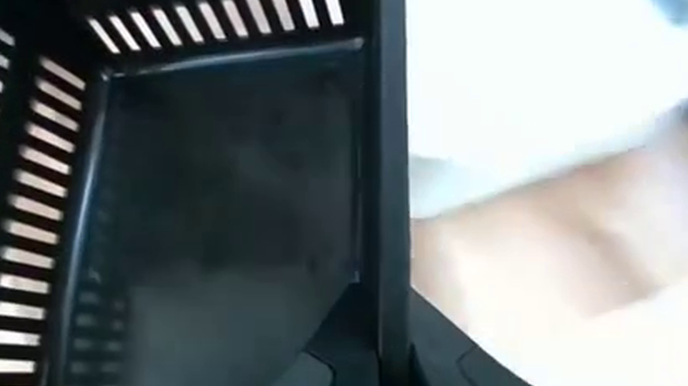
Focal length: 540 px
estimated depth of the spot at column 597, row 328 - 11.3 inches
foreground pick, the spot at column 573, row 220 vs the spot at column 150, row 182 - The spot at column 150, row 182
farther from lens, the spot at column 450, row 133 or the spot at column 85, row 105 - The spot at column 450, row 133
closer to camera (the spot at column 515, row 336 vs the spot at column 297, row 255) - The spot at column 297, row 255
